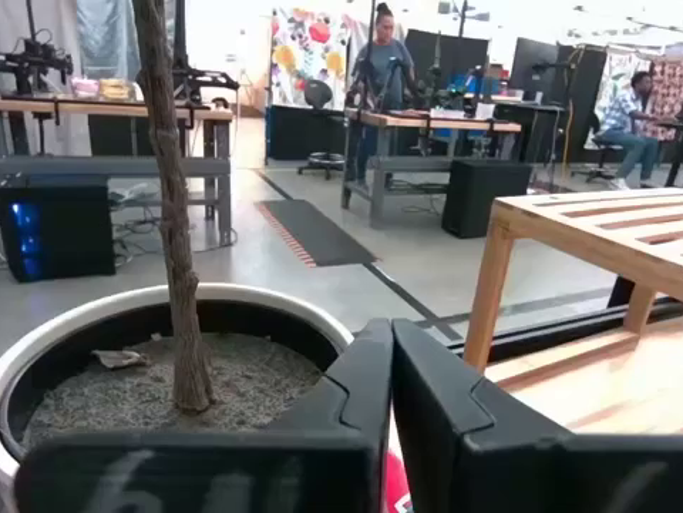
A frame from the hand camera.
Operator: Camera-wise, the point at x=19, y=109 or the point at x=158, y=423, which is closer? Answer in a sentence.
Robot: The point at x=19, y=109 and the point at x=158, y=423 differ in depth, and the closer of them is the point at x=158, y=423.
Operator: Compute the depth of the point at x=235, y=251 in camera coordinates. Answer in a sentence.
Robot: Measured from the camera, the point at x=235, y=251 is 9.8 feet away.
Operator: Relative to the camera, is the point at x=326, y=124 farther off than the point at x=480, y=466?
Robot: Yes
Operator: Quick one: depth of the point at x=598, y=379? Answer in a sentence.
Robot: The point at x=598, y=379 has a depth from the camera of 1.4 feet.
